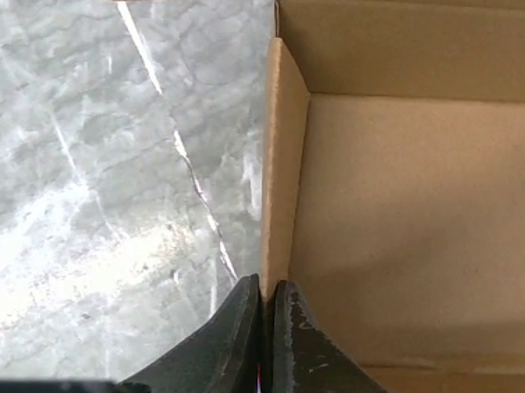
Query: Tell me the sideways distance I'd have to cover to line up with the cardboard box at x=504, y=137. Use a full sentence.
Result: The side offset from the fingertips to the cardboard box works out to 80 millimetres to the right.
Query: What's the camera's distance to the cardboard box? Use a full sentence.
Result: From the viewpoint of this photo, the cardboard box is 192 millimetres away.
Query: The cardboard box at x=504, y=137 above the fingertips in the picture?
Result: Yes.
